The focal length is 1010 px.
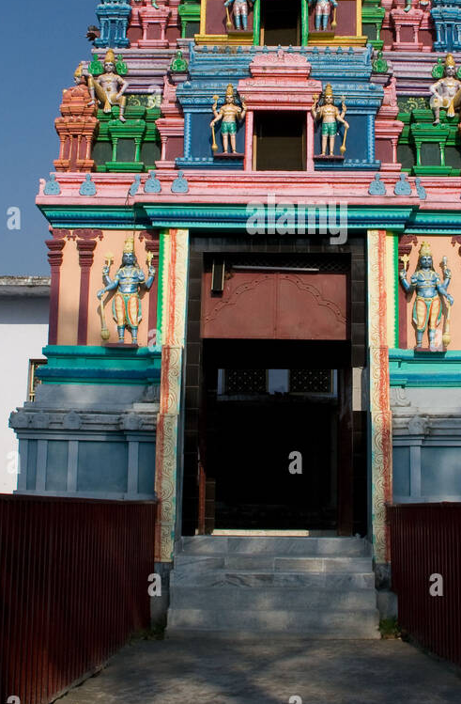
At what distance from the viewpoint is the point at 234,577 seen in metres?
13.2

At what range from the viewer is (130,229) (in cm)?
1594

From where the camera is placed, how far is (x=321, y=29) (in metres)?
16.5

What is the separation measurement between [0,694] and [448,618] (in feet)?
16.1

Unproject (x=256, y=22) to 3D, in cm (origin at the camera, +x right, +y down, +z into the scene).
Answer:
(43, -555, 1666)

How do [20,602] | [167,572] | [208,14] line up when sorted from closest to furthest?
[20,602] → [167,572] → [208,14]

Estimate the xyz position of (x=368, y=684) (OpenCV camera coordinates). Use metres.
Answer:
(1.28, 3.04, 9.53)

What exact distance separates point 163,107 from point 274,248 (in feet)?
11.3

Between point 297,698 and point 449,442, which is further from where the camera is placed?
point 449,442

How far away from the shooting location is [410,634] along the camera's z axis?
40.2 ft

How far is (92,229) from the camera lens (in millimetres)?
15983

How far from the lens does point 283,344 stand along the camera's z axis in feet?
59.6

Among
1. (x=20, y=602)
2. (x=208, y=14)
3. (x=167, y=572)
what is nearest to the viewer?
(x=20, y=602)

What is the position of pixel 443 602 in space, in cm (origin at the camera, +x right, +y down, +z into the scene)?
(222, 259, 1064)

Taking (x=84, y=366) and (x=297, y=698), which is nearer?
(x=297, y=698)

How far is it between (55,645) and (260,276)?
7.46m

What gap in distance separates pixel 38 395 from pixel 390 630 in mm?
6145

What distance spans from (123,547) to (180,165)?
6439mm

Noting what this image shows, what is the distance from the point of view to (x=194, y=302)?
1463 cm

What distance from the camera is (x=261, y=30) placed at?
1705 centimetres

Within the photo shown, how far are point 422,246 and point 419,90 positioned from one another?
9.61 ft

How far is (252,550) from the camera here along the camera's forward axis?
14010 millimetres

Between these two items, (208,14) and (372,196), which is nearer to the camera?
(372,196)
